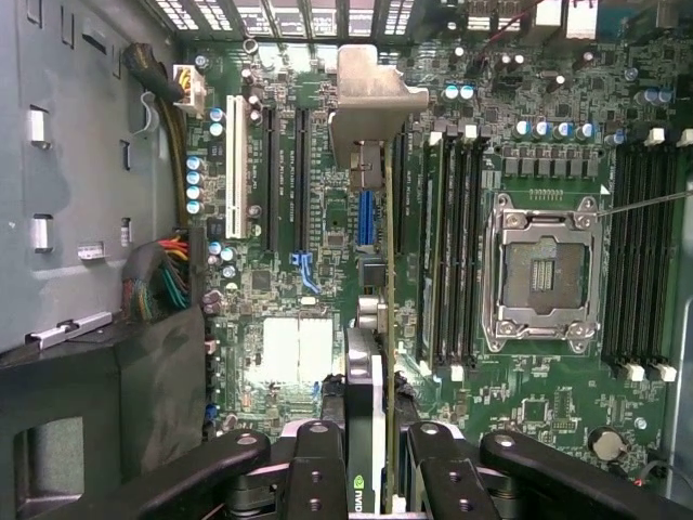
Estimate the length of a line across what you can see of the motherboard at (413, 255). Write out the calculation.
Actual span ~ 30.3 cm
Opposite edges: (209, 255), (677, 255)
Span in the image = 677 - 209 = 468 px
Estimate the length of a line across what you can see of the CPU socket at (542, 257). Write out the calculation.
Actual span ~ 8.3 cm
Opposite edges: (540, 339), (544, 211)
Span in the image = sqrt((544 - 540)**2 + (339 - 211)**2) = 128 px
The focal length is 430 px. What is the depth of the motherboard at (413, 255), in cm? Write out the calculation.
Depth = focal length * actual span / span in the image = 430 * 30.3 / 468 = 27.8 cm
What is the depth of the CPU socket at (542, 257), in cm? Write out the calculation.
Depth = focal length * actual span / span in the image = 430 * 8.3 / 128 = 27.9 cm
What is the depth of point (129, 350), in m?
0.173
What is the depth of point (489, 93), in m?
0.267
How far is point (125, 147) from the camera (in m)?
0.211
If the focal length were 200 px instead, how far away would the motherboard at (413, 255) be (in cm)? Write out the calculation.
Depth = focal length * actual span / span in the image = 200 * 30.3 / 468 = 12.9 cm
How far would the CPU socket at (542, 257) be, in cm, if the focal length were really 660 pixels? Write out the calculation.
Depth = focal length * actual span / span in the image = 660 * 8.3 / 128 = 42.8 cm
